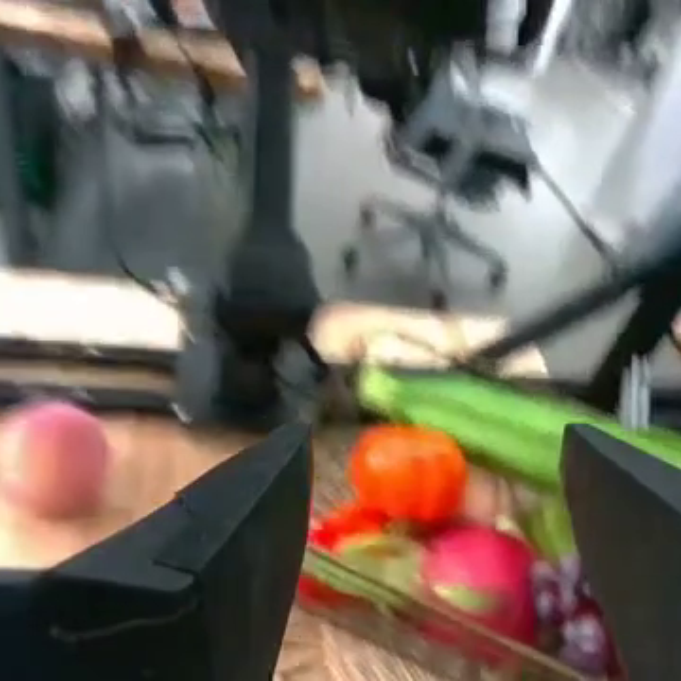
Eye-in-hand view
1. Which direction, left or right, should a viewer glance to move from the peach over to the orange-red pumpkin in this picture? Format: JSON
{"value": "right"}
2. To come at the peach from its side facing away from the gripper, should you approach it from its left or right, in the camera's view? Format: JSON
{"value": "left"}
